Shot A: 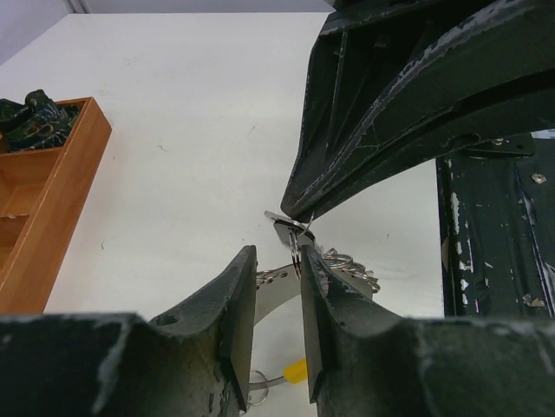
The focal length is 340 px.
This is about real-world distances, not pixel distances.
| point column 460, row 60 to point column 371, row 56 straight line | 5.3 cm. |
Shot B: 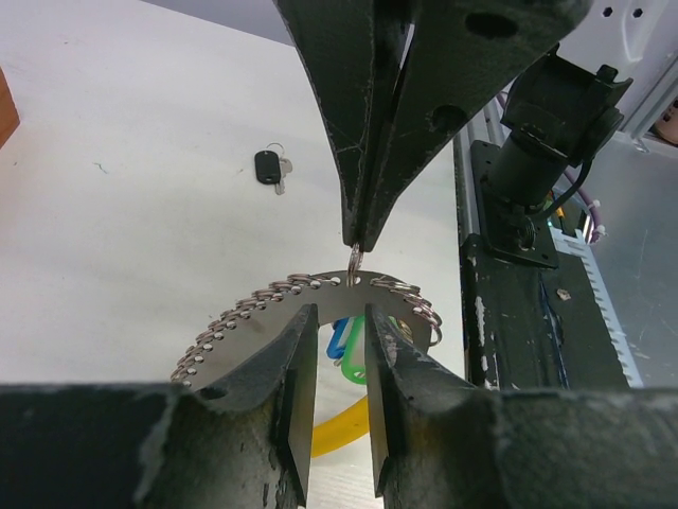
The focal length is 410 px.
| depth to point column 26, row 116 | 35.5 cm. |
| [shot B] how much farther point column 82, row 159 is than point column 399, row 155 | 22.8 cm. |
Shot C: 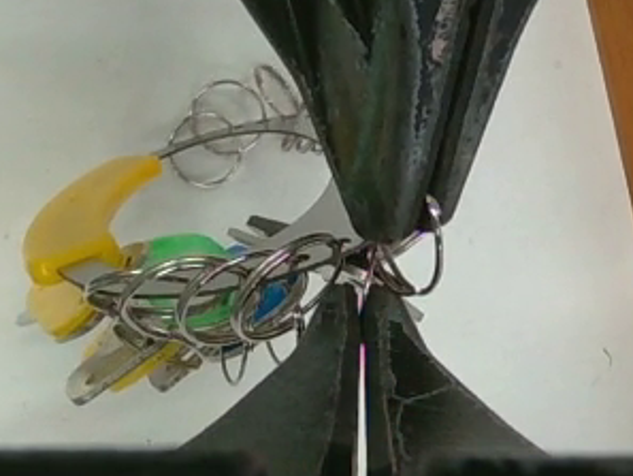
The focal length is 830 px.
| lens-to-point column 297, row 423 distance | 8.6 cm. |
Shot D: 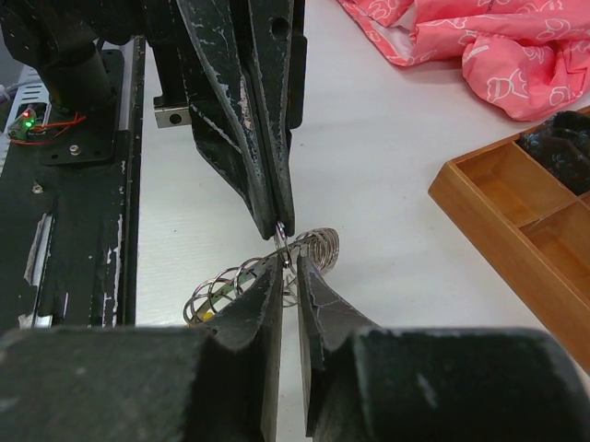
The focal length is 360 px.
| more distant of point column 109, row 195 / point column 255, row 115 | Point column 109, row 195. |
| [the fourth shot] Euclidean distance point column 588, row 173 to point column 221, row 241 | 33.6 cm. |
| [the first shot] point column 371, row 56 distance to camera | 12.6 cm. |
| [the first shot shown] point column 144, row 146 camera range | 40.6 cm. |
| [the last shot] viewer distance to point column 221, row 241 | 32.9 cm. |
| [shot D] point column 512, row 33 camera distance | 46.0 cm. |
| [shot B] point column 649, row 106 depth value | 62.1 cm. |
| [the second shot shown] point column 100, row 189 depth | 31.6 cm. |
